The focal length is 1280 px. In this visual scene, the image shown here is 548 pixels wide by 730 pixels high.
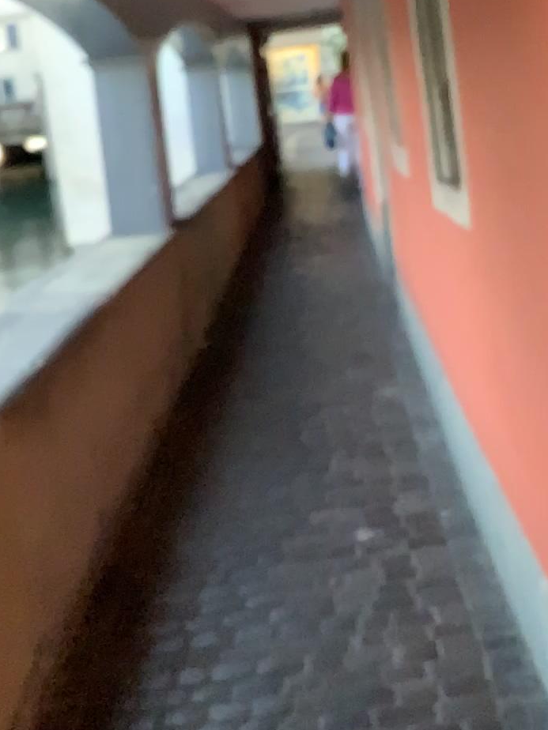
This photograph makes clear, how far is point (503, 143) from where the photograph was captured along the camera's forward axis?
2.30m

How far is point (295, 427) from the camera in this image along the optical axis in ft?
15.9

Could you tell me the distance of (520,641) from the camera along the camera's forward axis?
2.85 metres

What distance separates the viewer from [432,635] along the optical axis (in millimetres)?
3056

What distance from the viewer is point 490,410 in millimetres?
3042

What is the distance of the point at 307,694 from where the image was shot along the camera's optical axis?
9.39 ft

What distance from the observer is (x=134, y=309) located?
16.2ft

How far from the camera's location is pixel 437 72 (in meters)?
3.62

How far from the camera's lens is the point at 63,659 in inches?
125

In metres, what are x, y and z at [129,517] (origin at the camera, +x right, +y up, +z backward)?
(-0.47, -0.49, -4.19)
